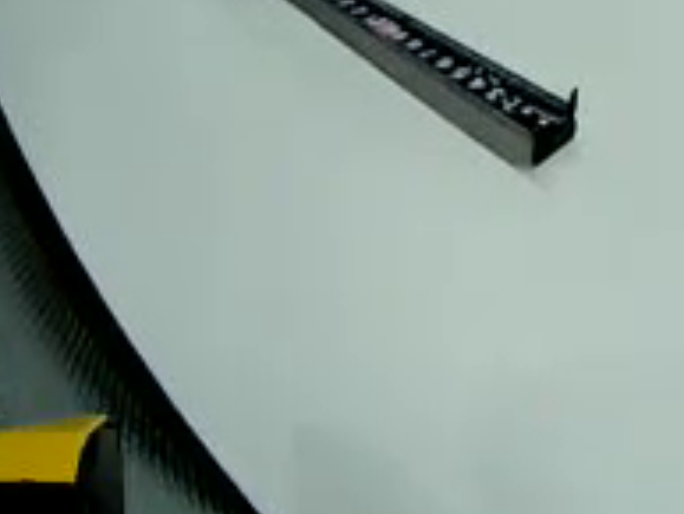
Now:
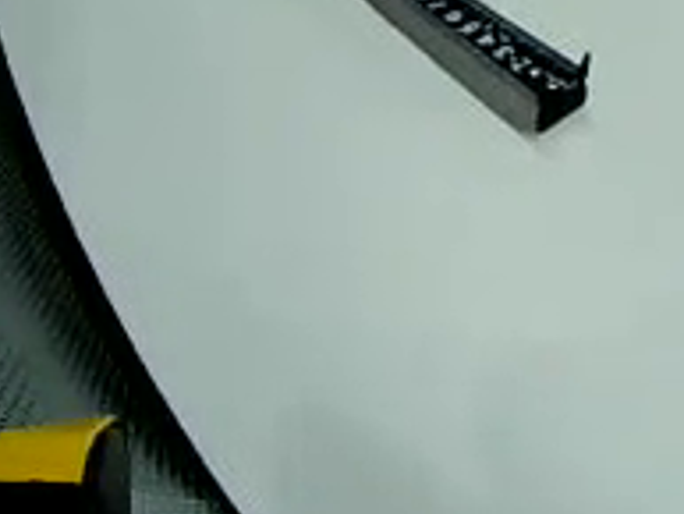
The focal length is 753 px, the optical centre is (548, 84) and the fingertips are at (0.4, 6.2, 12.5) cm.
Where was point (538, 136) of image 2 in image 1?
[533, 170]
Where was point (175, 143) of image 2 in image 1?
[182, 195]
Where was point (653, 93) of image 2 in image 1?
[638, 124]
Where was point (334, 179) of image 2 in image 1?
[340, 222]
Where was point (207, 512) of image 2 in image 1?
out of view
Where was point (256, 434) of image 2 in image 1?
[277, 462]
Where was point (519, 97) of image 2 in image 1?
[513, 135]
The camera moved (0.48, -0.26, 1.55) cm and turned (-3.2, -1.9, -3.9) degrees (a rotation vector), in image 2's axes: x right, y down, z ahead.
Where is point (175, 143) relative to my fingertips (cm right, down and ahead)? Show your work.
Match in image 1: (182, 195)
Lens distortion: significant, but it mostly cancels in the depth
With the camera's turn undone = (182, 195) rotated by (3.2, 1.9, 3.9) degrees = (209, 127)
Shift in x = 209 − 175 = 34 px
Pixels from centre = 209 − 548 = -339 px
Depth = (focal length × move right − pixels from centre × move ahead) ÷ shift = (753 × 0.48 − (-339) × 1.55) ÷ 34 = (361.44 − (-525.45)) ÷ 34 = 886.89 ÷ 34 = 26.1 cm
Right of the camera ≈ -14.2 cm
Down from the camera ≈ 2.2 cm
From the fingertips = (right, down, depth) − fingertips = (-14.2, 2.2, 26.1) − (0.4, 6.2, 12.5) = (-14.6, -4.0, 13.6) cm
Between the fingers? no
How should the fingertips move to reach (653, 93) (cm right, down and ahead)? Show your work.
Match in image 1: (638, 124)
Lens distortion: small
With the camera's turn undone = (638, 124) rotated by (3.2, 1.9, 3.9) degrees = (662, 89)
Shift in x = 662 − 653 = 9 px, too small to triangulate
Depth ≈ 29.2 cm
Right of the camera = (x − centre x) × depth ÷ focal length = (653 − 548) × 29.2 ÷ 753 = 4.1 cm
Down from the camera = (y − centre y) × depth ÷ focal length = (93 − 84) × 29.2 ÷ 753 = 0.3 cm
From the fingertips = (right, down, depth) − fingertips = (4.1, 0.3, 29.2) − (0.4, 6.2, 12.5) = (3.7, -5.9, 16.7) cm
Between the fingers? no
